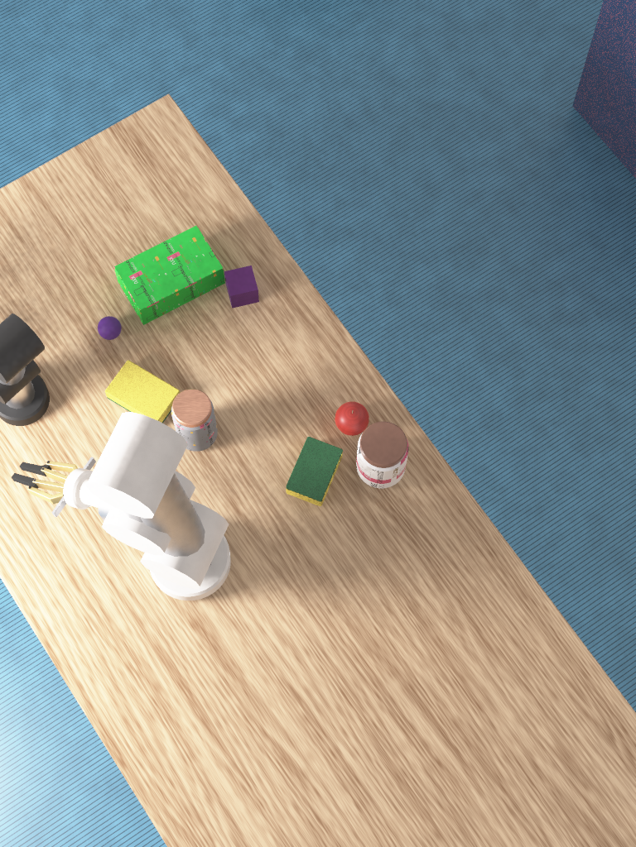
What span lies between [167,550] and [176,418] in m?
0.256

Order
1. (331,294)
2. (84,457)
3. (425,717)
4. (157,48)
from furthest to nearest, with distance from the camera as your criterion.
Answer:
(157,48), (331,294), (84,457), (425,717)

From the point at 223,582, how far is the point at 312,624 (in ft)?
0.550

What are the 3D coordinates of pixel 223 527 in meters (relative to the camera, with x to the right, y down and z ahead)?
(-0.155, 0.170, 2.384)

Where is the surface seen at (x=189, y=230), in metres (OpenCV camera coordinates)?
(-0.234, -0.351, 2.655)

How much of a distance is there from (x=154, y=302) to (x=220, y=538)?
0.477 metres

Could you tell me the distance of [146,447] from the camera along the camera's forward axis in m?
2.041

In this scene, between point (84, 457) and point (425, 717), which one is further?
point (84, 457)

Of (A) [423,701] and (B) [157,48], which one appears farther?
(B) [157,48]

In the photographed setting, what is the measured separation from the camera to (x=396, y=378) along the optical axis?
3.486 meters

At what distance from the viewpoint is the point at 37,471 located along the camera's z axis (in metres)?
2.396

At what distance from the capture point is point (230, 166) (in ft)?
12.117

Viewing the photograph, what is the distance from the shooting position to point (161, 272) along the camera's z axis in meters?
2.624

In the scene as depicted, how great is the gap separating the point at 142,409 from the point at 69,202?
1.508 ft

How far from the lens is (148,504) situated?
6.685 ft

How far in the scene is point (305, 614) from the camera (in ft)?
8.084

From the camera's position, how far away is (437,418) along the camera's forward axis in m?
3.449
